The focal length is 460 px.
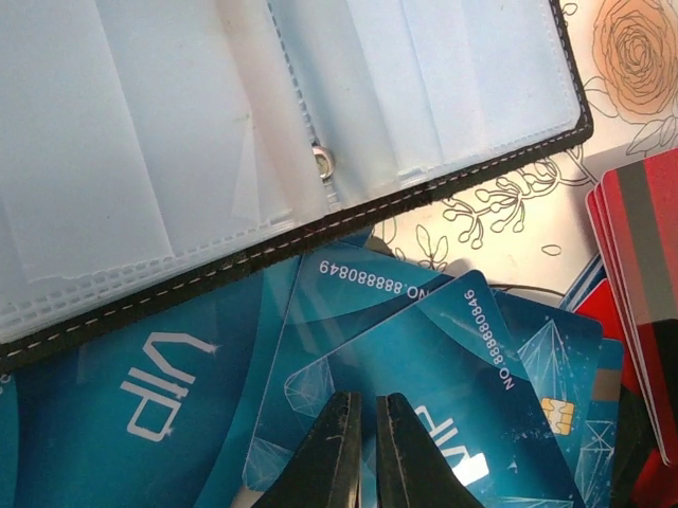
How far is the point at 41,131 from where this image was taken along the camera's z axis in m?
0.073

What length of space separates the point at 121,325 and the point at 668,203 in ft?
0.468

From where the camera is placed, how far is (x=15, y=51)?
71mm

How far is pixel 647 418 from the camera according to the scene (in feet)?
0.419

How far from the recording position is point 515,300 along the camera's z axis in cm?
11.1

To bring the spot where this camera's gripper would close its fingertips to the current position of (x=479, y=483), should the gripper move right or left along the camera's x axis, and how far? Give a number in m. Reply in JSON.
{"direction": "right", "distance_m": 0.026}

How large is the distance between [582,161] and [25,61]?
5.05 inches

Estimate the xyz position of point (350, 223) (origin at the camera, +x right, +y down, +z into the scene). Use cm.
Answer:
(0.2, -0.6, 9.7)

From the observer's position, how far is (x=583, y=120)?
119 millimetres

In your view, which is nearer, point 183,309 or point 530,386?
point 183,309

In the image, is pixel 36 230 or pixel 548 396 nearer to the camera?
pixel 36 230

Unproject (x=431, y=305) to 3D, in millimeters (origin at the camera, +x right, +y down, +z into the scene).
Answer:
(21, 12, 104)

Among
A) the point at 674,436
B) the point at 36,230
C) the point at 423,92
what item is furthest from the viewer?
the point at 674,436

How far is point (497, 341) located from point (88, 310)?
0.086 m

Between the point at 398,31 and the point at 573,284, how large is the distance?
0.270 feet

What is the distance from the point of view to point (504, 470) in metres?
0.107

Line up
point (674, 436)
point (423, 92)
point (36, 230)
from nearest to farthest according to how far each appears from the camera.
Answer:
1. point (36, 230)
2. point (423, 92)
3. point (674, 436)

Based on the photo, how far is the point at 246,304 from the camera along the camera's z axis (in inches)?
3.64

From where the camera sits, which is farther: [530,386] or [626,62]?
[626,62]

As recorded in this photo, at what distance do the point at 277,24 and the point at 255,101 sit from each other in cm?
1.5

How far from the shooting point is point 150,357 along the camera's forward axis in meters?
0.087

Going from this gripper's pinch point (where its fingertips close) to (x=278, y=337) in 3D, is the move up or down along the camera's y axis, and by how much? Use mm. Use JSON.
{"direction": "up", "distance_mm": 17}

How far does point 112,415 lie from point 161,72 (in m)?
0.062

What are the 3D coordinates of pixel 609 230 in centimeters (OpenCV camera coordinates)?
(7.4, -0.7, 12.1)

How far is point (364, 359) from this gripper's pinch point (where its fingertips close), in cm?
1.2

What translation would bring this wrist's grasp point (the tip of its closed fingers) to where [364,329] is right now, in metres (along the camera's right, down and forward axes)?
(-0.001, -0.018, 0.005)

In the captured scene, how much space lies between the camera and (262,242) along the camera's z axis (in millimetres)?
91
